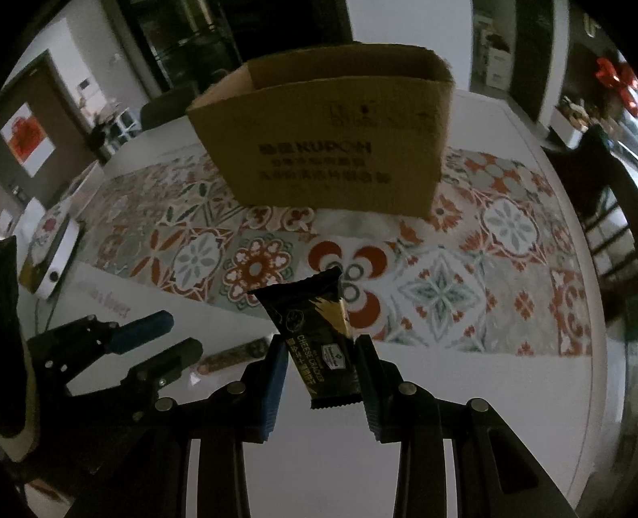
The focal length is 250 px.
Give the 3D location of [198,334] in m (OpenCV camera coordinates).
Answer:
(-0.122, 0.074, 0.222)

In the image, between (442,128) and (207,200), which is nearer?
(442,128)

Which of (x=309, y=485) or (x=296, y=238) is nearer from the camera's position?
(x=309, y=485)

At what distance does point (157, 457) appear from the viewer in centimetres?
3.9

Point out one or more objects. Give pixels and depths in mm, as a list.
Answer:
- tile-patterned runner (498,247): 207 mm
- black cheese cracker packet (317,327): 108 mm
- open brown cardboard box (329,158): 204 mm

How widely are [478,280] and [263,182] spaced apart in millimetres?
236

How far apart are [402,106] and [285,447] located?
269mm

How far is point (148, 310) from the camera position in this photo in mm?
252

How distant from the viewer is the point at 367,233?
24.6cm

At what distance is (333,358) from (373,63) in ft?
0.988

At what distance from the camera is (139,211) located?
0.382 m

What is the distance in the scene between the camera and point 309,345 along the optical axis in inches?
4.36

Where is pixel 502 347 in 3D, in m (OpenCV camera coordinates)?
(0.157, 0.072, 0.159)

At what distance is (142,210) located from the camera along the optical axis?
0.380m

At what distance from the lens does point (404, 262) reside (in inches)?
8.70

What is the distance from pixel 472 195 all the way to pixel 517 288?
0.122 meters

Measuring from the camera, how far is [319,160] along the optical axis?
8.29 inches

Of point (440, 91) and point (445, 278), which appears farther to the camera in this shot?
point (445, 278)
